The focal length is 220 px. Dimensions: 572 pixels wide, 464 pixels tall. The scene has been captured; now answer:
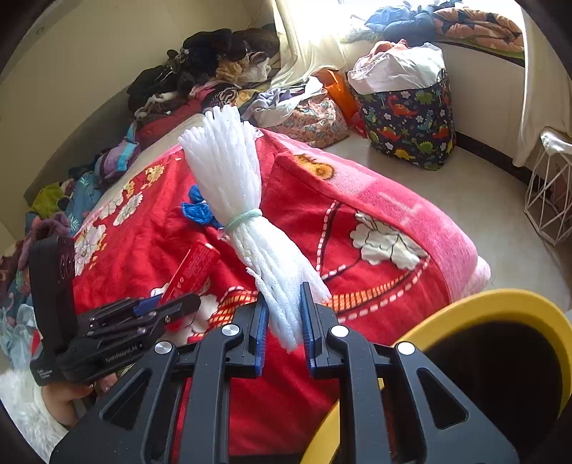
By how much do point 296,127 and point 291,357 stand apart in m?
1.26

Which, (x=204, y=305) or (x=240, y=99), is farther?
(x=240, y=99)

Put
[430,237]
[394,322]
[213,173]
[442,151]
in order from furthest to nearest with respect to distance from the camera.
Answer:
[442,151]
[430,237]
[394,322]
[213,173]

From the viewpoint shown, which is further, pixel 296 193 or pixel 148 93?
pixel 148 93

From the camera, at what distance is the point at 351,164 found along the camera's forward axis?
1.000 feet

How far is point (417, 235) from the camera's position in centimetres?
19.4

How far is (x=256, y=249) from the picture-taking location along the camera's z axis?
112 mm

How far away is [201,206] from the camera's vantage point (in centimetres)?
28.8

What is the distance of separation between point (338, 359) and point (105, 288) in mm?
364

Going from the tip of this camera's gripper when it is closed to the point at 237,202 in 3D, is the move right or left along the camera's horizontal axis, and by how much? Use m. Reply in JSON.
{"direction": "left", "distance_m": 0.027}

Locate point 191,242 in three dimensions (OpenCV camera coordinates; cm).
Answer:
(-12.1, 1.0, 26.6)

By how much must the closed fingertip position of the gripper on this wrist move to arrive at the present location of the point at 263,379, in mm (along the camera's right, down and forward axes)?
(-18, 78, 16)

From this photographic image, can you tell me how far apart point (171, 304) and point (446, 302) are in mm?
250

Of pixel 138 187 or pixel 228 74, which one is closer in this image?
pixel 138 187

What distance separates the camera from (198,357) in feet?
0.20

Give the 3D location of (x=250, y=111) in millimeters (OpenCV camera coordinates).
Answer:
(-229, -828, 1300)

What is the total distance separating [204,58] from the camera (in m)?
1.14

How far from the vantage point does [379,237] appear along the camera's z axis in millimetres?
194

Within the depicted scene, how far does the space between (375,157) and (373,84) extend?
45.0 centimetres

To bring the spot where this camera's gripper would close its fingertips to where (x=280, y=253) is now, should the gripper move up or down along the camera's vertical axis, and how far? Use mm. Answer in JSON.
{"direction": "up", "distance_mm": 27}

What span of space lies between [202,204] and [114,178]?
1087 millimetres

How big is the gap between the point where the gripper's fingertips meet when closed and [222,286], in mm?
102

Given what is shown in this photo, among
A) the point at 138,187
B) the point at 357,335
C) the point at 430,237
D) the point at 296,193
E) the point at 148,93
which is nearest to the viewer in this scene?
the point at 357,335

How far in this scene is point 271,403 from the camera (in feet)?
0.44

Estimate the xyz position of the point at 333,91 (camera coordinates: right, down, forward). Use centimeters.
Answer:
(31.9, -93.3, 118.6)

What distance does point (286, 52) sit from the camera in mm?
1219

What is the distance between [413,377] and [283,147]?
343mm
